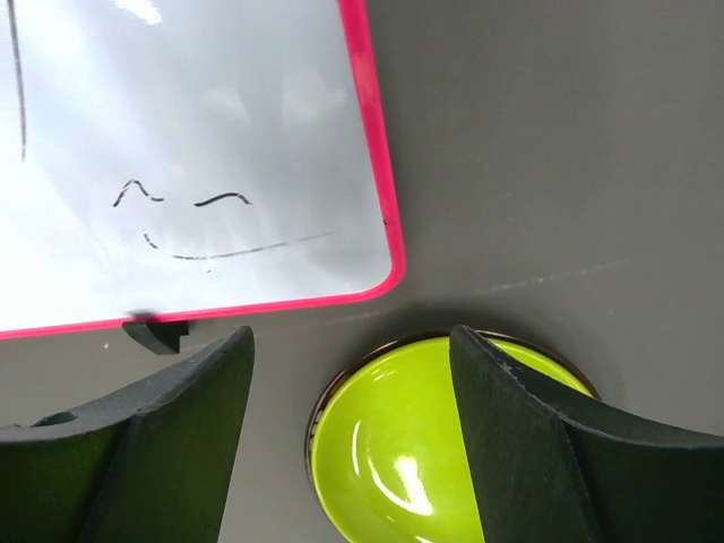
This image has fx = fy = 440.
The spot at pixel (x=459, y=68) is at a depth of 19.1 centimetres.
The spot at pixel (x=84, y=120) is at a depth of 12.1 centimetres.
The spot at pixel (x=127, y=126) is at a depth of 12.2 centimetres.
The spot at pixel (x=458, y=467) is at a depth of 24.1 centimetres.
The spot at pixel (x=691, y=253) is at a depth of 20.6 centimetres.
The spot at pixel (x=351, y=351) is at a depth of 23.8 centimetres.
